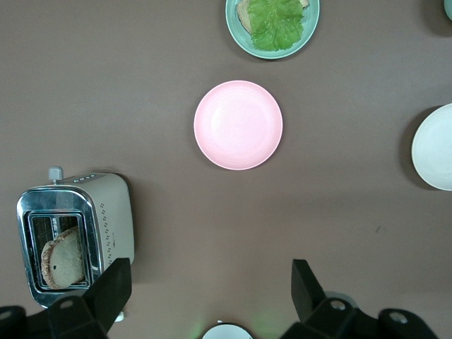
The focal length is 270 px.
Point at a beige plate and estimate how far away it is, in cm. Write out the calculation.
Position in the image: (434, 148)
Edges: (431, 113), (431, 185)
Size in the image = 185 - 113 = 72 px
Actual size: about 16.0 cm
Depth = focal length * actual size / size in the image = 270 * 16.0 / 72 = 60.0 cm
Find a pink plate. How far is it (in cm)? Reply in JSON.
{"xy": [238, 125], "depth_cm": 63.5}
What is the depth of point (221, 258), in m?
0.693
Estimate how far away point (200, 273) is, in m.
0.701
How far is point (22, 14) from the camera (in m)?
0.616
